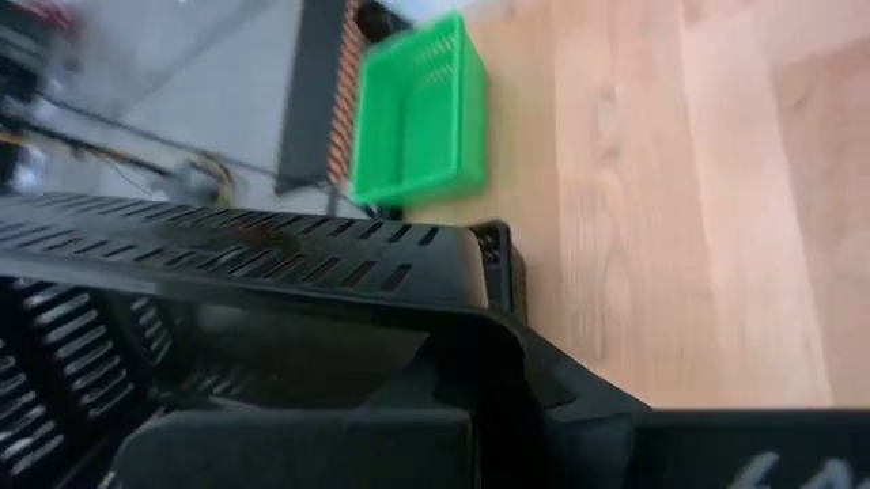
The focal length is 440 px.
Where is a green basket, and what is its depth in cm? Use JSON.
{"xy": [422, 113], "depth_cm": 43.5}
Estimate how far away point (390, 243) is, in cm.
12.2
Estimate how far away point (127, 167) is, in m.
3.17
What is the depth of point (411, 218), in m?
0.43
